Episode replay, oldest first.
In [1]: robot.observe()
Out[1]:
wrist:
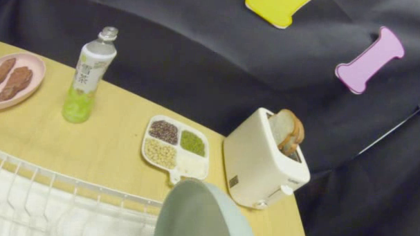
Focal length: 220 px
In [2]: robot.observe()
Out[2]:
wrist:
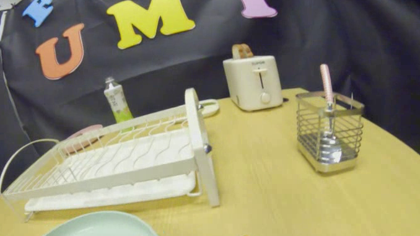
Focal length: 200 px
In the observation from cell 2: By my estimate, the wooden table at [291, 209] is 7.7 inches from the camera.
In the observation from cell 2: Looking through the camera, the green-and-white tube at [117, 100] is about 23.4 inches away.
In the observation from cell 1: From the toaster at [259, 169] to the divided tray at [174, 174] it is 7.3 inches.
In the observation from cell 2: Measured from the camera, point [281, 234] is 6.3 inches away.
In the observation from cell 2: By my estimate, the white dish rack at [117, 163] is 15.1 inches from the camera.
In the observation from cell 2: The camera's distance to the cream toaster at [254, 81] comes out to 20.1 inches.
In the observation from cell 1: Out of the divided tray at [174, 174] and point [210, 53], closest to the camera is the divided tray at [174, 174].
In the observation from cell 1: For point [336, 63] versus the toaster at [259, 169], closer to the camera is the toaster at [259, 169].
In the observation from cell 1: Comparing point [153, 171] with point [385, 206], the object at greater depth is point [385, 206].
